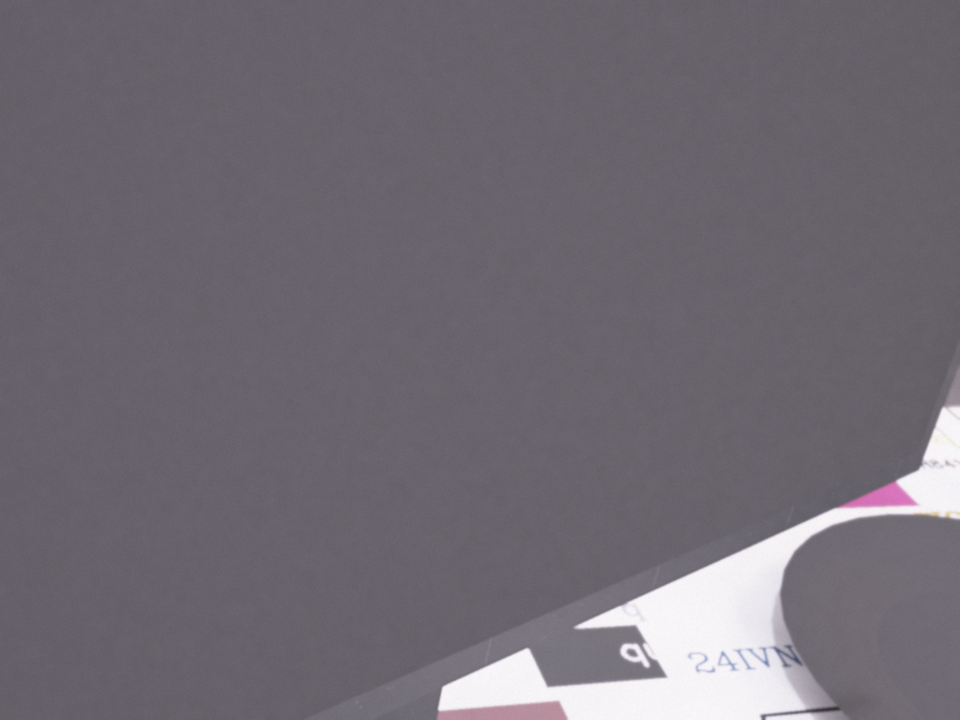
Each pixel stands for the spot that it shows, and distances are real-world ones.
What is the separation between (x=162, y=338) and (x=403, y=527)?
0.088m

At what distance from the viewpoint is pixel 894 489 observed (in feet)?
2.523

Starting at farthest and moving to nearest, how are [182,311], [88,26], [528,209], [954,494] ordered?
1. [954,494]
2. [528,209]
3. [182,311]
4. [88,26]

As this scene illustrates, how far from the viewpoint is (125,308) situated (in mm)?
211

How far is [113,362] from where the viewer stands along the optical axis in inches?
8.43

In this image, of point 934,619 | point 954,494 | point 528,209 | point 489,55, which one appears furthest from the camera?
point 954,494

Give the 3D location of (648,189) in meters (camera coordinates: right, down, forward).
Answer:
(0.039, -0.039, 0.290)

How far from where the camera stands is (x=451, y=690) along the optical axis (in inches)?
21.46

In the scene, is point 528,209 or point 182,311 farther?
point 528,209

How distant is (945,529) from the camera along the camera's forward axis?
0.704m

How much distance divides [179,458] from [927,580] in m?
0.538

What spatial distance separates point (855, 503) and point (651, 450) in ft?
1.459

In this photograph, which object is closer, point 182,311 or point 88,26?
point 88,26

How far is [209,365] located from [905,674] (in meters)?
0.473

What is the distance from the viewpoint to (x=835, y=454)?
0.420 metres

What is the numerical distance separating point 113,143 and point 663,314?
160mm

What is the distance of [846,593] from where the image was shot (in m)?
0.642

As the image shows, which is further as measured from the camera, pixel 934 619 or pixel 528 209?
pixel 934 619

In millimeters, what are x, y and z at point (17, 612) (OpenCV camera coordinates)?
(-82, 45, 224)

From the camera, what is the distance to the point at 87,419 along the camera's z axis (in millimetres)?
216

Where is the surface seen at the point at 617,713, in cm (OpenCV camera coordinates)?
(6.0, 15.4, 54.9)

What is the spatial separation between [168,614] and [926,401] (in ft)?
0.985

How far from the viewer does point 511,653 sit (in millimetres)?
342
